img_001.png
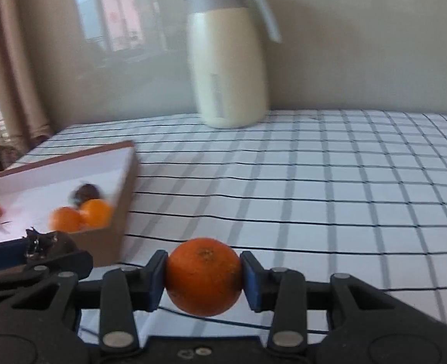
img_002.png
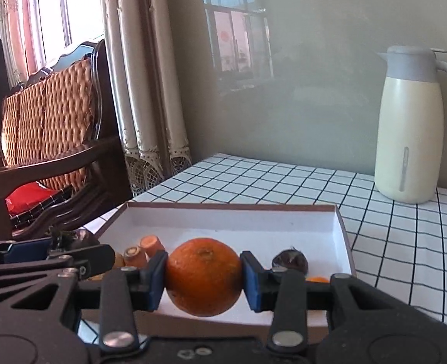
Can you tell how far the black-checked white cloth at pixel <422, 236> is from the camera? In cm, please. 35.8 centimeters
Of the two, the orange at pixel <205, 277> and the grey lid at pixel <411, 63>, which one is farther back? the grey lid
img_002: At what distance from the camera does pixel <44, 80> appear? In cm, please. 111.8 centimeters
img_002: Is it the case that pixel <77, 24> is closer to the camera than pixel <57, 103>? no
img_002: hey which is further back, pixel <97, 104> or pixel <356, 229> pixel <97, 104>
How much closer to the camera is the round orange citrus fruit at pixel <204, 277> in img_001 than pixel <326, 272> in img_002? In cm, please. 21.6 centimeters
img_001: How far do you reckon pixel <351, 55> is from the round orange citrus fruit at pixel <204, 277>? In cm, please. 54.8 centimeters
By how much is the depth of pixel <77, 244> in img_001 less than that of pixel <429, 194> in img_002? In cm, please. 19.1 centimeters
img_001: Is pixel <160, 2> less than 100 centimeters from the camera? yes
